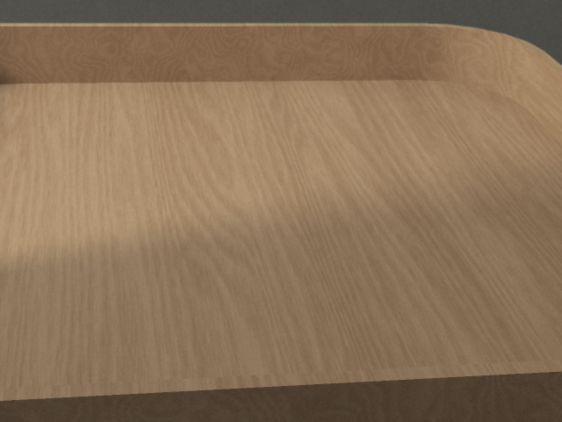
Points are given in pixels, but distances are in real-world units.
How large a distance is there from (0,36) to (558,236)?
0.258 m

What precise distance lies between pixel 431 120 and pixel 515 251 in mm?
125

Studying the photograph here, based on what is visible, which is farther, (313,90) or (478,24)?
(478,24)

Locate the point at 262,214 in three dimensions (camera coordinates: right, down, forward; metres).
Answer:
(-0.006, 0.001, 0.394)

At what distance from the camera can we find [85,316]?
326 mm

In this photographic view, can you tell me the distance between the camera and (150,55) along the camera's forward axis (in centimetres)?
51.2

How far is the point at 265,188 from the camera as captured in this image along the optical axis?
0.415 metres

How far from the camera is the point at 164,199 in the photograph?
1.320ft

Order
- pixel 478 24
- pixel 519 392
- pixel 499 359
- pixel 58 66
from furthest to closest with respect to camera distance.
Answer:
pixel 478 24 → pixel 58 66 → pixel 499 359 → pixel 519 392

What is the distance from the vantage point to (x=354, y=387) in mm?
255

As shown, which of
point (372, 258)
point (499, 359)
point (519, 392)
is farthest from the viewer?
point (372, 258)

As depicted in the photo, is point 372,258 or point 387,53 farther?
point 387,53

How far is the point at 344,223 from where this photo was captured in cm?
39.0

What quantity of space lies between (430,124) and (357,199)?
88mm

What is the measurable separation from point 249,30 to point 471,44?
10.3 centimetres

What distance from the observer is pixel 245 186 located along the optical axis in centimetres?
41.5

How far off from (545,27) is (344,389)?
1.432 feet

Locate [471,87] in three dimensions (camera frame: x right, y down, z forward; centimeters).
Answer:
(8.9, -5.8, 53.1)

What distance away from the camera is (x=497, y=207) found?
1.338 ft

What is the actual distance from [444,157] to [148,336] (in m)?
0.175

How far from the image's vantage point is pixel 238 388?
0.250 m

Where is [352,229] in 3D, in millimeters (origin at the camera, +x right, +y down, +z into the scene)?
(24, 6, 387)

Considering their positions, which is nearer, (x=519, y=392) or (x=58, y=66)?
(x=519, y=392)
